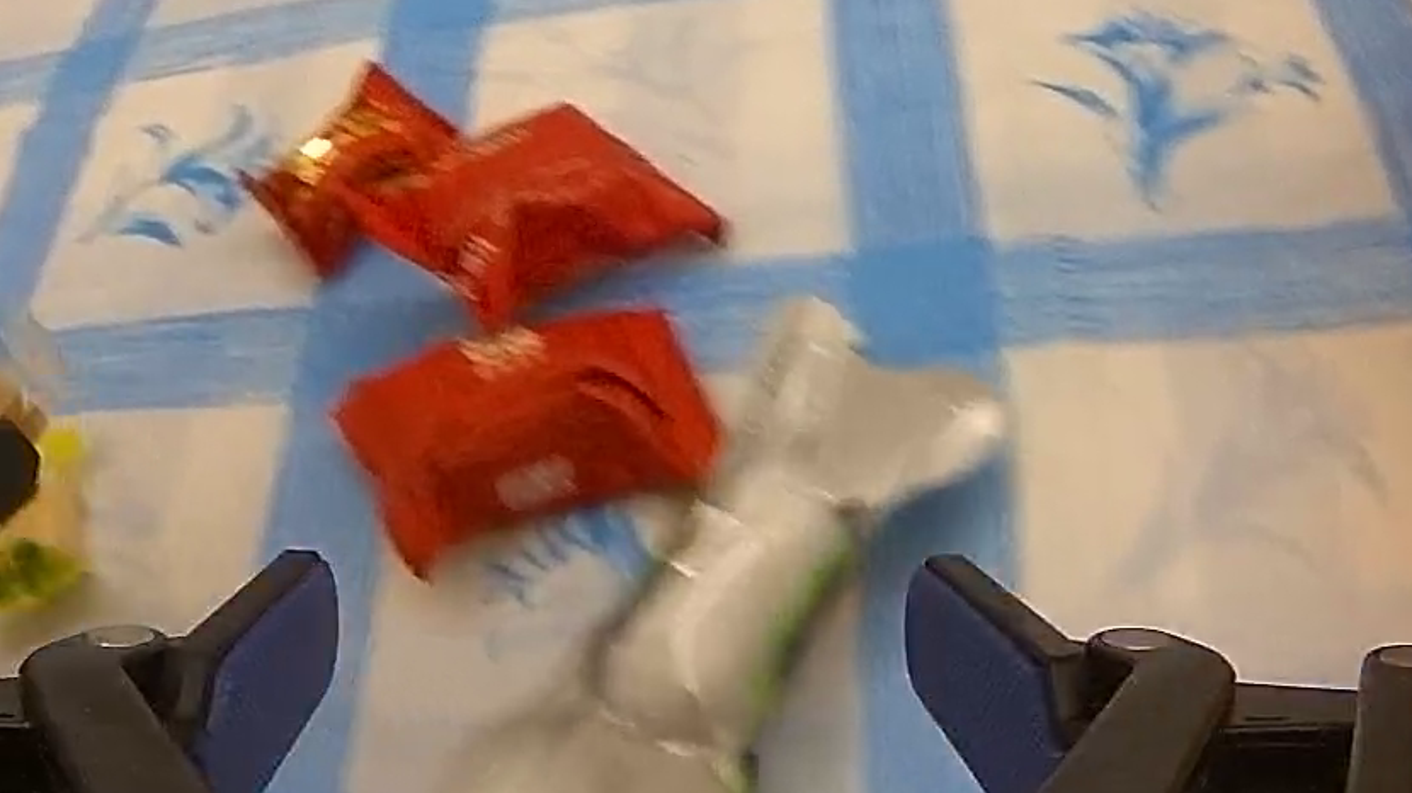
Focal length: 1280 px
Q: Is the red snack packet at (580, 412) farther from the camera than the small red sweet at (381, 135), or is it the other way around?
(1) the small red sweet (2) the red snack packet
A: 1
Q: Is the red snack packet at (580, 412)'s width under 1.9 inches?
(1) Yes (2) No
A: 1
